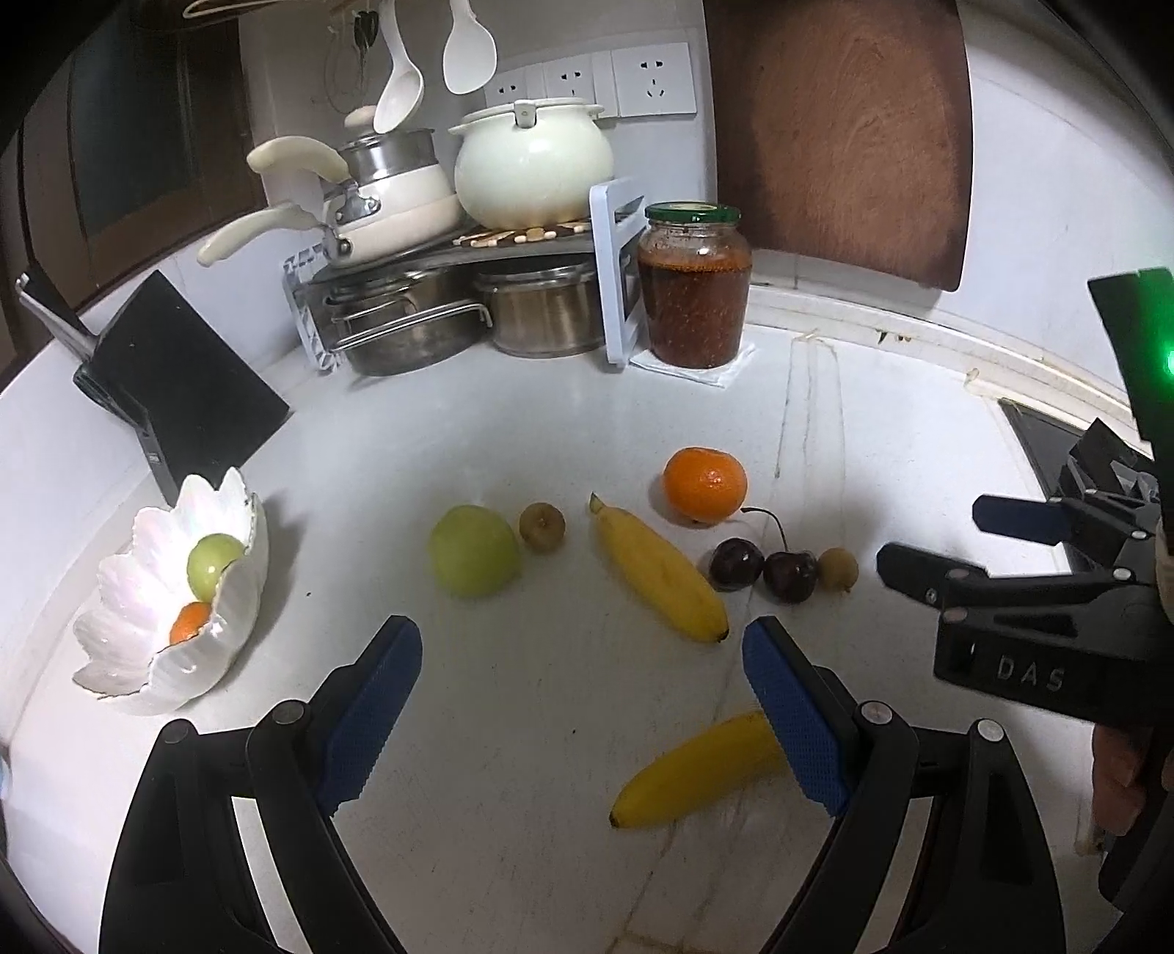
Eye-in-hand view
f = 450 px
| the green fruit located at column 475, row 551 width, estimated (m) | 0.04 |
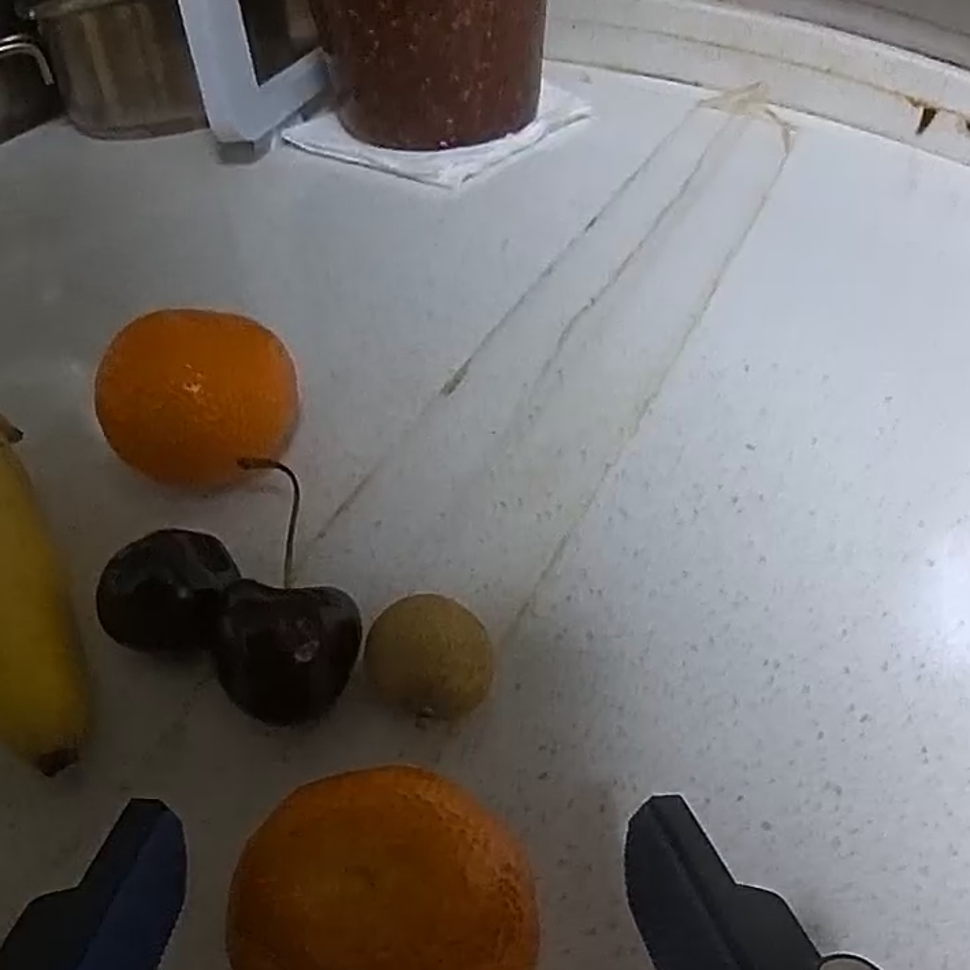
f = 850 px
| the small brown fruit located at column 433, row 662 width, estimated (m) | 0.02 |
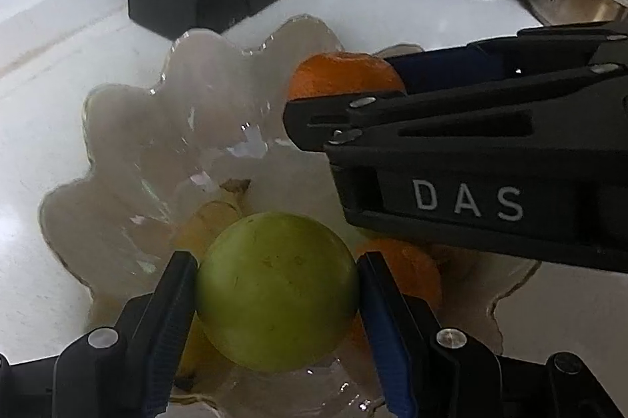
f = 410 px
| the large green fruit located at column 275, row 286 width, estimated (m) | 0.04 |
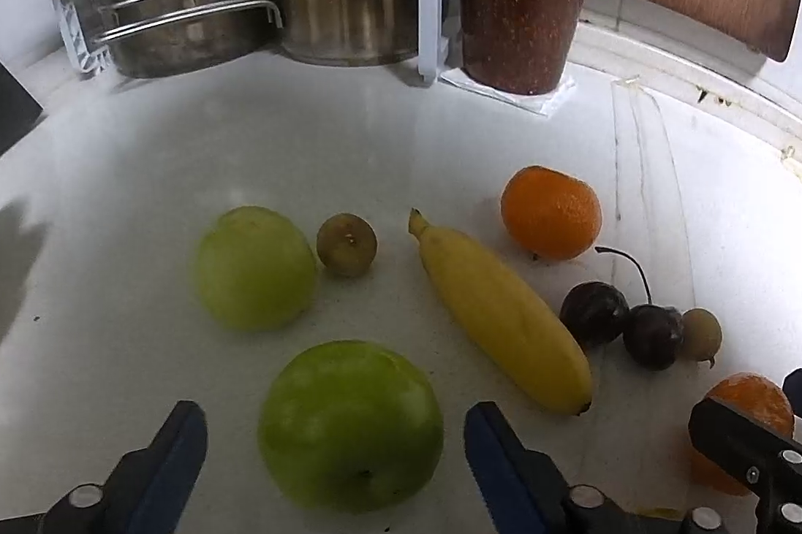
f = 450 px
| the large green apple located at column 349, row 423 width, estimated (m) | 0.05 |
